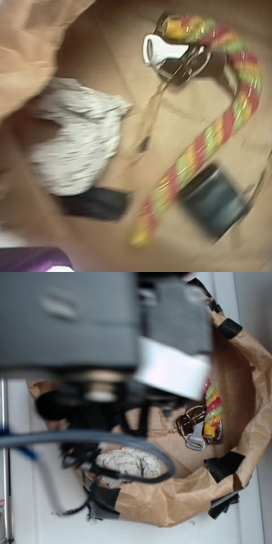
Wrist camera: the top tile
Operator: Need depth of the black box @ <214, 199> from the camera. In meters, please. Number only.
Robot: 0.23
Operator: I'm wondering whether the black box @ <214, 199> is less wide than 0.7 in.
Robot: No
